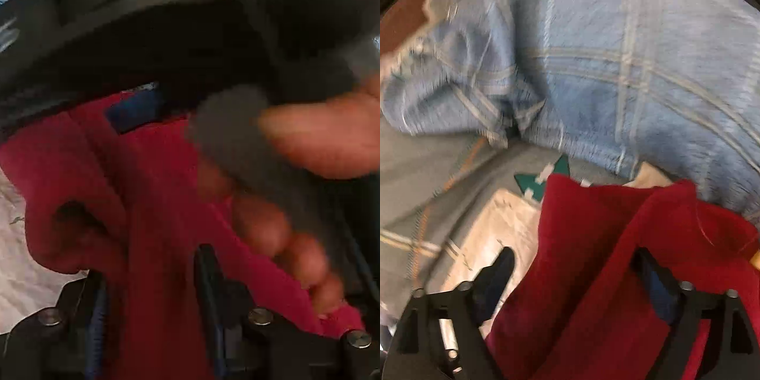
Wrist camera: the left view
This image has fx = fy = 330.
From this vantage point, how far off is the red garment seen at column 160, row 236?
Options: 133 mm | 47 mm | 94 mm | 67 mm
133 mm
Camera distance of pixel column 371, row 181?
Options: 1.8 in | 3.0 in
3.0 in
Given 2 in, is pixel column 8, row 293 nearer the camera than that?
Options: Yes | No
No
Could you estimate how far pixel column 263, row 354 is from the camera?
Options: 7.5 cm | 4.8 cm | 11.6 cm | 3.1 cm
7.5 cm
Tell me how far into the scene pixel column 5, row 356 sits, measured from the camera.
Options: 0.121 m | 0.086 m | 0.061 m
0.061 m
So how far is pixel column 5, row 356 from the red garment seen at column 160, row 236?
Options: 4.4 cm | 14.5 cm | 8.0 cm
8.0 cm
